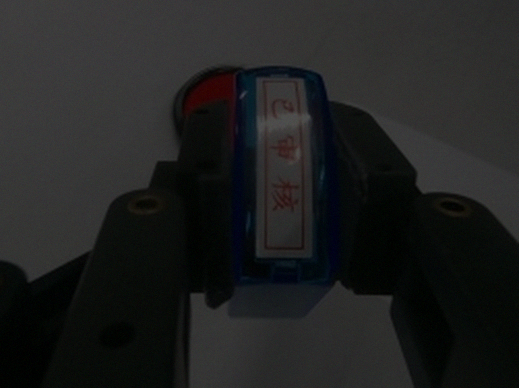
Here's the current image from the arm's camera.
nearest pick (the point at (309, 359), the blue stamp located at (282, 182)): blue stamp located at (282, 182)
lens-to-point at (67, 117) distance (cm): 24.7
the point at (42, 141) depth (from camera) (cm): 23.7
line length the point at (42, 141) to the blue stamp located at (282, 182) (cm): 19.7
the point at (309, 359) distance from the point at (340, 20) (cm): 22.4
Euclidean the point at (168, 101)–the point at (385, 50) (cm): 14.6
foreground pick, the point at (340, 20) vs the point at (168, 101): point at (168, 101)
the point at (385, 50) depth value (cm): 29.4
